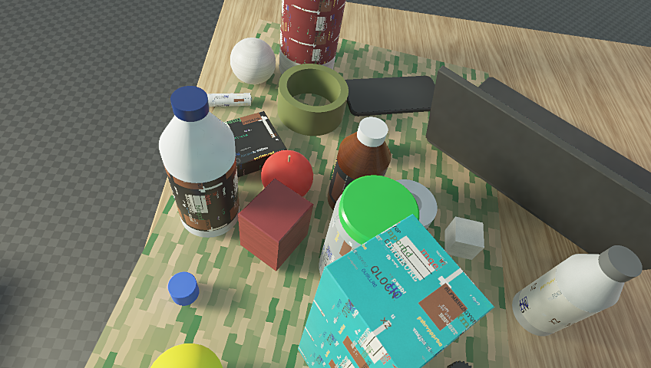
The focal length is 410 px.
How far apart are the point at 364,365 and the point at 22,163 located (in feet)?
5.343

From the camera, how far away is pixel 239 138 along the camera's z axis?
0.531 metres

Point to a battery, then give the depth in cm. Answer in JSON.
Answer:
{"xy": [229, 100], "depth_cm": 58.4}

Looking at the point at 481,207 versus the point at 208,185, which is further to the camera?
the point at 481,207

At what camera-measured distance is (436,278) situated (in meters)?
0.254

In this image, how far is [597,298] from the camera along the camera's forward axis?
377 millimetres

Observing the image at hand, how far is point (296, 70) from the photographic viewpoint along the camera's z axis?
58.9 cm

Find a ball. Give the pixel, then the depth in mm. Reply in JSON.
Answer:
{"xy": [252, 60], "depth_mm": 578}

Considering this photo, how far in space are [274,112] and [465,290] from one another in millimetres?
422

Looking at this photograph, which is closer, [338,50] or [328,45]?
[328,45]

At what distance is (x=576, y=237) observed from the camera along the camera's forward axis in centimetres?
52.2

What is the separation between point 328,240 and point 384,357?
0.601ft

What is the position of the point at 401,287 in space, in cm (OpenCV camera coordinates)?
(4.6, 6.3, 24.8)

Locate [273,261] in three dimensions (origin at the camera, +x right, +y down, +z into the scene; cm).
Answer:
(-5.6, 8.5, 44.7)

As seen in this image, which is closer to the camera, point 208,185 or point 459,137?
point 208,185

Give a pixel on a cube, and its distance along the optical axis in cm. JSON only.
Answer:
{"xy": [464, 238], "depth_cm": 48.2}

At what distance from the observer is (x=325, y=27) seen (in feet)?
1.848

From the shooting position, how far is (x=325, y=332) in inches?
12.08

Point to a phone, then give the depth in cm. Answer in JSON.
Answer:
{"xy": [390, 95], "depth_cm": 64.5}

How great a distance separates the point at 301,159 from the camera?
19.28 inches

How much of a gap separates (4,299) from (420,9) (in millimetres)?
2316
